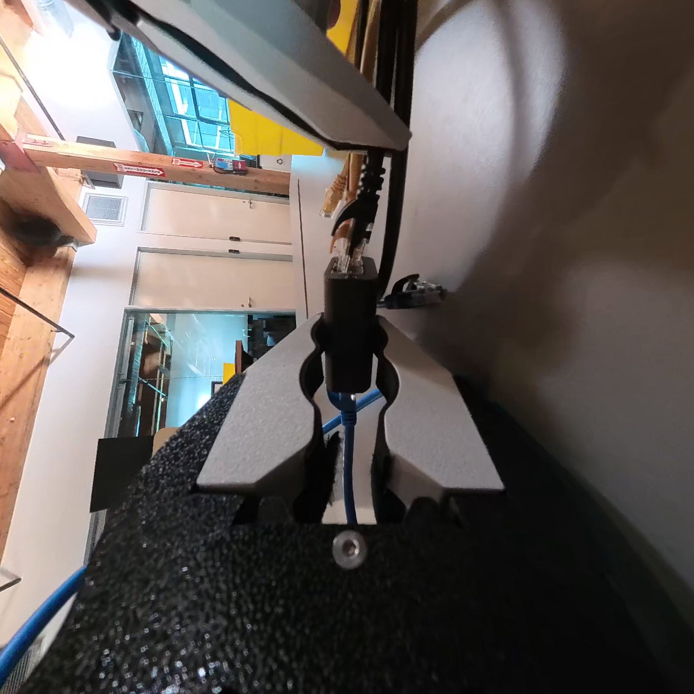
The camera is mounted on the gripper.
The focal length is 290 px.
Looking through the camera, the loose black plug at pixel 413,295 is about 131 millimeters away.
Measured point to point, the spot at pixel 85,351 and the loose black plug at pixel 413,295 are 4572 millimeters apart.
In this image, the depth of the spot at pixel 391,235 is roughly 116 millimeters.
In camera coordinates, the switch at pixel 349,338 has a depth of 118 millimeters.
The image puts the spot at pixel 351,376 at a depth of 126 millimeters.
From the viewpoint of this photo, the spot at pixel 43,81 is 3378 millimeters away.
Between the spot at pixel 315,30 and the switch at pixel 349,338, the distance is 89 millimeters.
